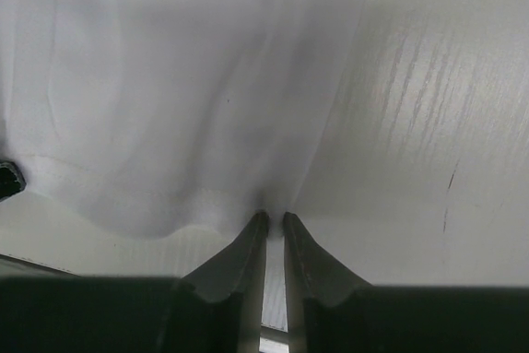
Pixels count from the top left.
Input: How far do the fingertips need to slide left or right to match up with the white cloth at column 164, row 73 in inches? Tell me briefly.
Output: I'd say 1.8 inches left.
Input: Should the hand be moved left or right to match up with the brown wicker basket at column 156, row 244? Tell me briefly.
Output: There isn't a brown wicker basket in this view.
